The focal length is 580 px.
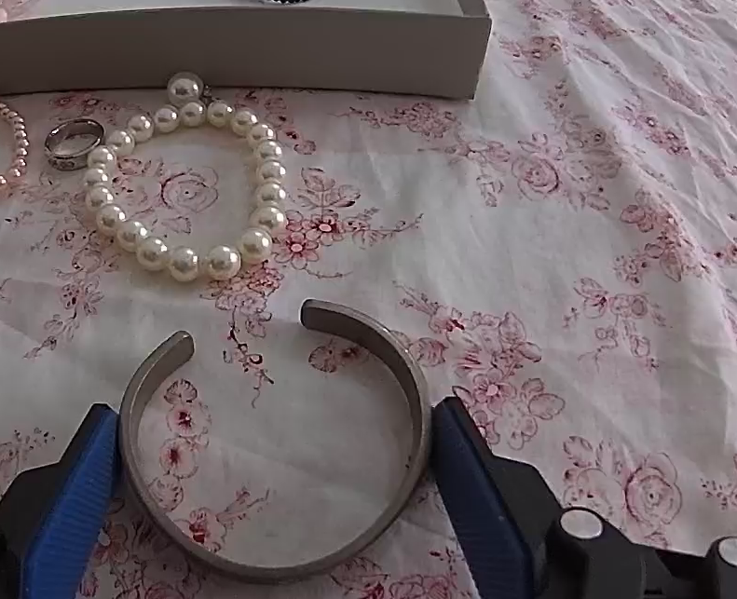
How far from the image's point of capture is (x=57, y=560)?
72 millimetres

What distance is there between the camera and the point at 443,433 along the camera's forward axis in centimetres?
11.4

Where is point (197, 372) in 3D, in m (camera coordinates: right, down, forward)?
(-0.040, 0.017, 0.130)

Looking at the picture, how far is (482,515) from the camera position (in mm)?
90

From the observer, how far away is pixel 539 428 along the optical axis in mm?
132

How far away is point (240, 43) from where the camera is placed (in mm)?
179

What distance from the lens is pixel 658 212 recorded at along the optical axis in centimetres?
17.6

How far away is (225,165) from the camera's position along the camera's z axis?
172mm

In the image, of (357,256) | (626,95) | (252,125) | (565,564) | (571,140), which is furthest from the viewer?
(626,95)

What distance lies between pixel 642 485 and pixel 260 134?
149 mm

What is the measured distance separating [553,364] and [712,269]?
7.8cm

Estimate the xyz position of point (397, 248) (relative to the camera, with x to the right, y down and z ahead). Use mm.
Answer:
(8, -14, 160)

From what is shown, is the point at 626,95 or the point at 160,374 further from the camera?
the point at 626,95

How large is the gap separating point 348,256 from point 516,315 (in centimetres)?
4.8

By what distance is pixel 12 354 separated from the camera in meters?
0.12

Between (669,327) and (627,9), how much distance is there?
9.51 inches

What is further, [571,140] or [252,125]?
[571,140]

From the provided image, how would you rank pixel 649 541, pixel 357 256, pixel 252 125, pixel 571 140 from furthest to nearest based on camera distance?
pixel 571 140
pixel 252 125
pixel 357 256
pixel 649 541

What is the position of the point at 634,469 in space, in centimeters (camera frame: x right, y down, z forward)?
(6.7, 4.2, 12.7)

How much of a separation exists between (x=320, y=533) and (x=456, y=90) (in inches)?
6.25

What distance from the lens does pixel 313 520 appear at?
114mm

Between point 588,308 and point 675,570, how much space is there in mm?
90

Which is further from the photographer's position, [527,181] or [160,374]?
[527,181]
